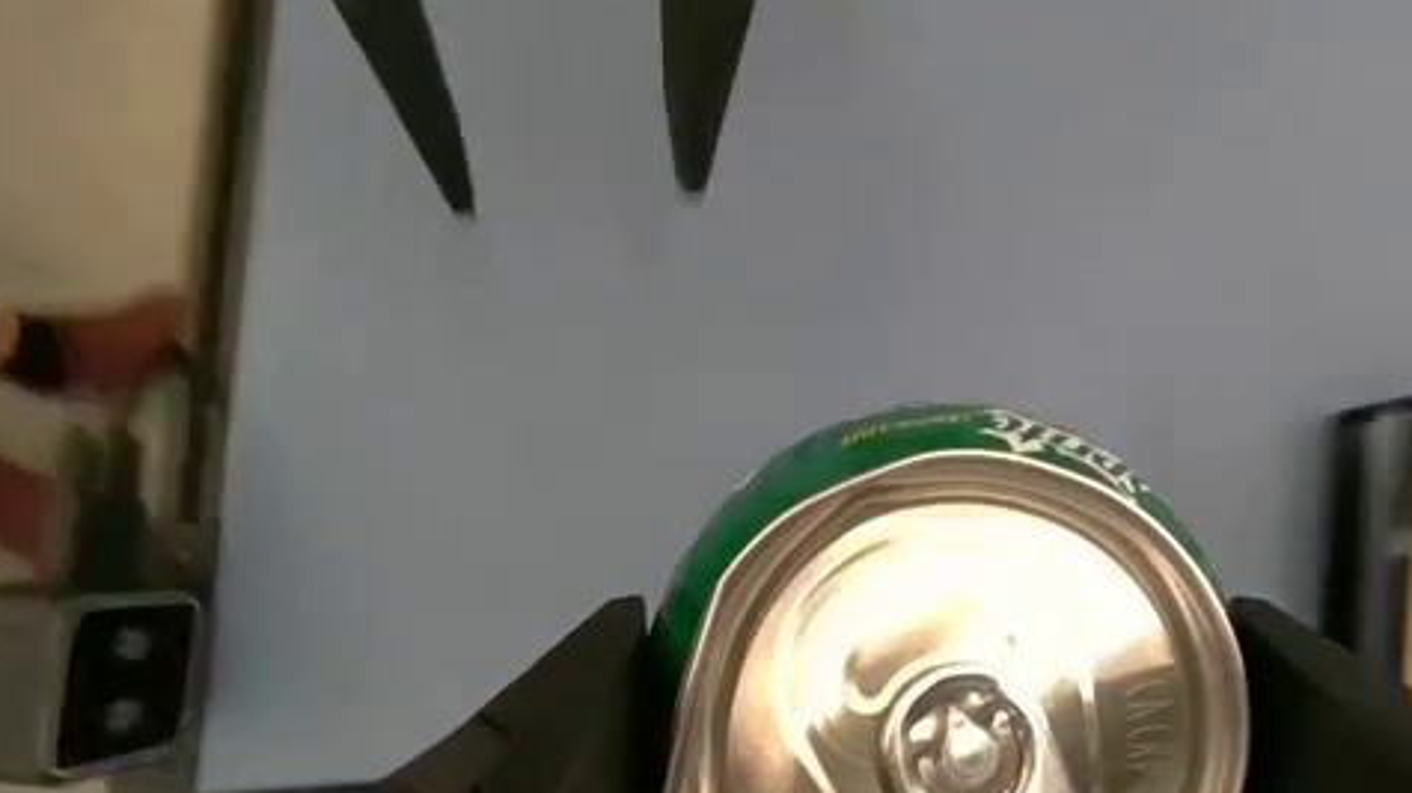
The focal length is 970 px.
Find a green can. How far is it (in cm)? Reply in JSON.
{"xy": [943, 634], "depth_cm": 8.4}
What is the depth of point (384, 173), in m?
0.280
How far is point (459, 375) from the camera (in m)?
0.275
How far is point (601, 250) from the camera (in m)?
0.278
